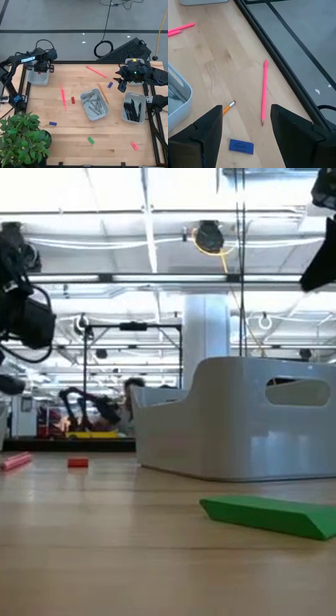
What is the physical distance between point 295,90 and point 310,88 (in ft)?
4.059

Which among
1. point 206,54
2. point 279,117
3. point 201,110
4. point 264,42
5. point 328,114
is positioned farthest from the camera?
point 328,114

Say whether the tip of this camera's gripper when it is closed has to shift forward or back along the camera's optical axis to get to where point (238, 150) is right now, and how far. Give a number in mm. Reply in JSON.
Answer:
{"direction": "forward", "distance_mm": 182}

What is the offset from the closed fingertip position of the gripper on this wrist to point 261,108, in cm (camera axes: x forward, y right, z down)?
(24.5, 2.5, 3.9)

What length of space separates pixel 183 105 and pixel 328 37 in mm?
2223

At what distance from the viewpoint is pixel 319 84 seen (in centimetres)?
161.0

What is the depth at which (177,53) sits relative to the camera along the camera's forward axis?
37.3cm

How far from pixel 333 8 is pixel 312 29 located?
0.764m

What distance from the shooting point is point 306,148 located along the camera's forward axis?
0.067 meters

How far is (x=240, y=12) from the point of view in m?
0.523

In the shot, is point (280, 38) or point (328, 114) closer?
point (328, 114)

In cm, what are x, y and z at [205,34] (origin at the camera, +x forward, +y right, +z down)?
(43.0, -13.8, -14.7)

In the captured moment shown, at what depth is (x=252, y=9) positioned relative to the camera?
1.998 meters

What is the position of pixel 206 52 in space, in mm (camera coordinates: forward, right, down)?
(397, -125, -84)

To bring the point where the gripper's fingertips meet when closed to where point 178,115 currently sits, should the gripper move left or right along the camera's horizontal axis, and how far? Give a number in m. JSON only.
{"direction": "left", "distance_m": 0.123}

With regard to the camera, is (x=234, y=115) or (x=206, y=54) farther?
(x=206, y=54)

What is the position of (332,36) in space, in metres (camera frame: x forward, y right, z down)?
(2.102, 1.027, -0.615)

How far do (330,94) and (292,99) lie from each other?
1.358m

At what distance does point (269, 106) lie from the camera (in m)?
0.365

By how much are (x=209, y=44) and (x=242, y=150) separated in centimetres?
28.8

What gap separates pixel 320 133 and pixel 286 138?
0.021m

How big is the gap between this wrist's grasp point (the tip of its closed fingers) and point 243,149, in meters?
0.215

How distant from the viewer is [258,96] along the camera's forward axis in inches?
14.62

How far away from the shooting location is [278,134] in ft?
0.309

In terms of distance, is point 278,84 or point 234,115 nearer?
point 234,115

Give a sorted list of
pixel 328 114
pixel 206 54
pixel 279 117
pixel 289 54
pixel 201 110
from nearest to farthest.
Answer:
pixel 279 117
pixel 201 110
pixel 206 54
pixel 328 114
pixel 289 54

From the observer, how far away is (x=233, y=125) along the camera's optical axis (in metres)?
0.319
